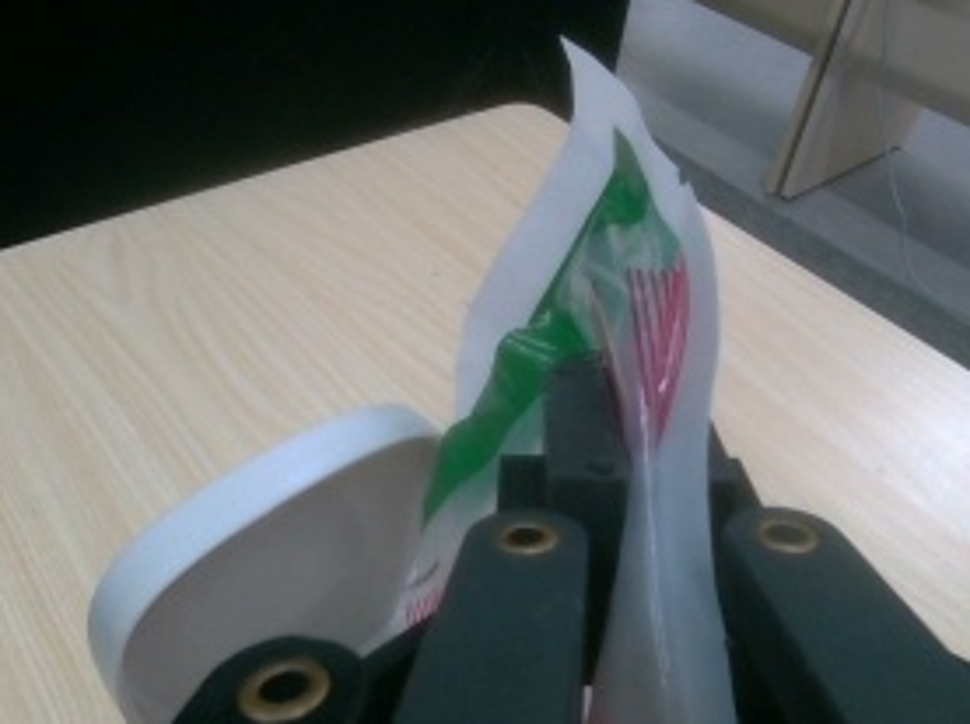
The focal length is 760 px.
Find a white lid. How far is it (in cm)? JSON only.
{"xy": [274, 561], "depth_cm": 13.3}
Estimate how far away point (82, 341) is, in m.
0.387
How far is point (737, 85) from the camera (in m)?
2.227
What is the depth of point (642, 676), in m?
0.071
